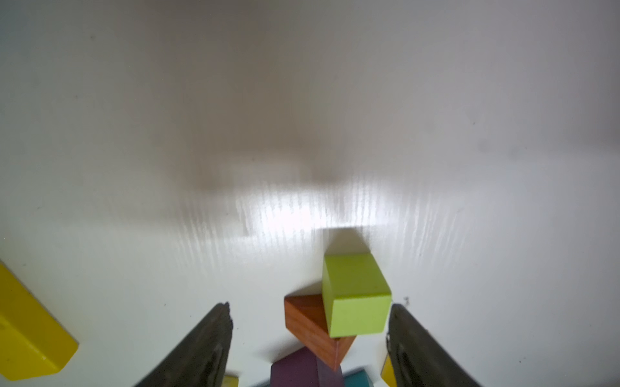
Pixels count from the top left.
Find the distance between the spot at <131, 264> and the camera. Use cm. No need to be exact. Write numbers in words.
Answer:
twelve centimetres
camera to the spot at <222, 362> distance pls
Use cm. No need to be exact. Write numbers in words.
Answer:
nine centimetres
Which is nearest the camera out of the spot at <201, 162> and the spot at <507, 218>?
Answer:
the spot at <201, 162>
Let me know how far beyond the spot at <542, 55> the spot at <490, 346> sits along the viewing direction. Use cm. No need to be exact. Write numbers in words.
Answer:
ten centimetres
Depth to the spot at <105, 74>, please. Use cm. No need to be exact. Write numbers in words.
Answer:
eight centimetres
